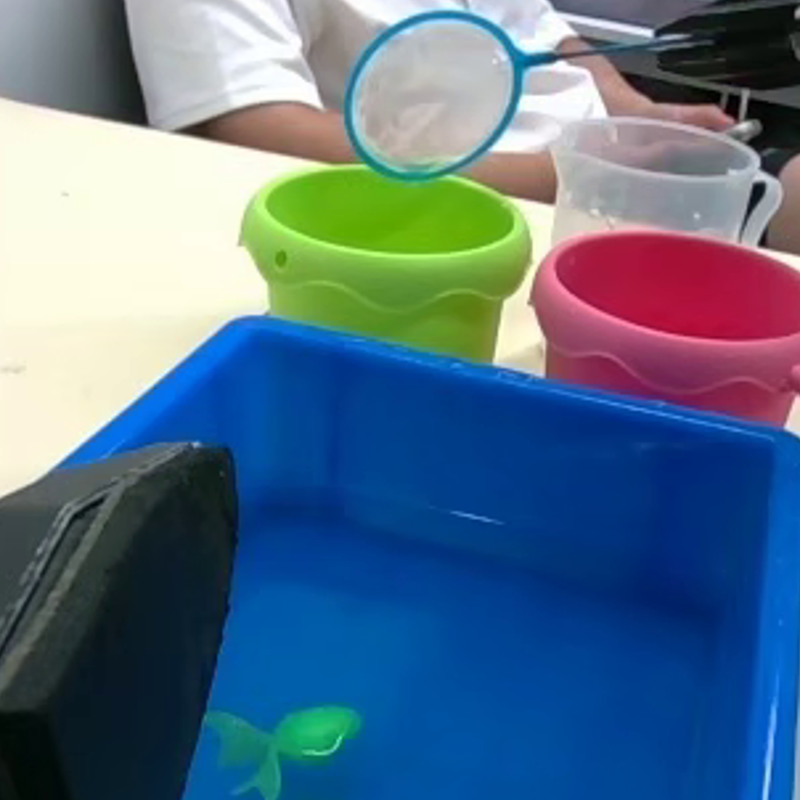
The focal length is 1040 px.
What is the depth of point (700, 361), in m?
0.34
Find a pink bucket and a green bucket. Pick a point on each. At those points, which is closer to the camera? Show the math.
Pink bucket: at (700, 290), depth ≈ 41.3 cm
Green bucket: at (417, 263), depth ≈ 37.1 cm
Compare the depths: 37.1 < 41.3
Answer: green bucket
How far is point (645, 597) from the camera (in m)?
0.35
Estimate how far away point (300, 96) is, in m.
0.84
